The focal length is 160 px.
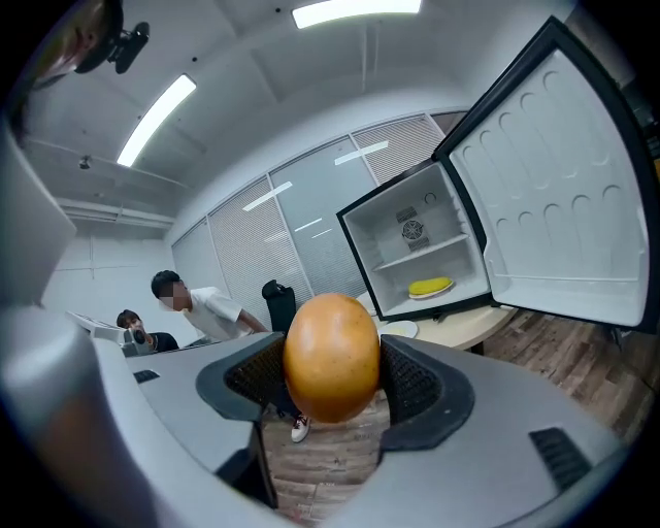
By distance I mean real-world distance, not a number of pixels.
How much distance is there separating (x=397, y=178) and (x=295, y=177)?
1.577 meters

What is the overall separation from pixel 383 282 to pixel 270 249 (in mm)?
1462

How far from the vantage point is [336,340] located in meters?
0.074

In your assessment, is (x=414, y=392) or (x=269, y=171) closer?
(x=414, y=392)

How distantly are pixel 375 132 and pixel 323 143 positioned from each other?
2.119ft

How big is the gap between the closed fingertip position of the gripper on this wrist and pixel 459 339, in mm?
421

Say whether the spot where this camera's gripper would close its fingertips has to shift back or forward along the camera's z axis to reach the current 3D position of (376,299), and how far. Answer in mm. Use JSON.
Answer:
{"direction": "forward", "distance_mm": 448}

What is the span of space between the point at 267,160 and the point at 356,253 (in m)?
1.945

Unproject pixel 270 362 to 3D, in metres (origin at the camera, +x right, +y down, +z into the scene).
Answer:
(-0.033, 0.055, 0.073)

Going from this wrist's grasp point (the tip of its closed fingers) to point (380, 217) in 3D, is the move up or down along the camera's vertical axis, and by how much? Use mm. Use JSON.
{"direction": "up", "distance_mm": 249}

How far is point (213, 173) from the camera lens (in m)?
1.876

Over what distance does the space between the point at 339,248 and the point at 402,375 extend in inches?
61.39

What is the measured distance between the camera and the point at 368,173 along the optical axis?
1.541 metres

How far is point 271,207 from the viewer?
1.731m

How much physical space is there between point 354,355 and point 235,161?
266.6 centimetres

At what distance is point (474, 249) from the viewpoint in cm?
35.6

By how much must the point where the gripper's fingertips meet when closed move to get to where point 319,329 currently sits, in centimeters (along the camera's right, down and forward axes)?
(0.1, -1.7, -2.8)

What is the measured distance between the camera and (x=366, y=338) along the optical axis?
0.261 feet

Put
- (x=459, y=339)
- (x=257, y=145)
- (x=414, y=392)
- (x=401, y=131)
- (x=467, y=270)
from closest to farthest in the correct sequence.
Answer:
1. (x=414, y=392)
2. (x=459, y=339)
3. (x=467, y=270)
4. (x=401, y=131)
5. (x=257, y=145)

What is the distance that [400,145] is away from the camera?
4.805 feet

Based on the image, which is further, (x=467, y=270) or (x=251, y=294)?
(x=251, y=294)

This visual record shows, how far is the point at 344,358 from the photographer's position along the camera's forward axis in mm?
70

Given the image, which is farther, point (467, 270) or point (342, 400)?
point (467, 270)

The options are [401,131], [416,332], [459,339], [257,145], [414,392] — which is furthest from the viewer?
[257,145]

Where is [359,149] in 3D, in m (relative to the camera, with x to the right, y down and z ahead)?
(0.327, -1.288, 1.548)

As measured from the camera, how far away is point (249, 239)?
70.22 inches

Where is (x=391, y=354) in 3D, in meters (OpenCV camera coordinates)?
(0.033, 0.051, 0.075)
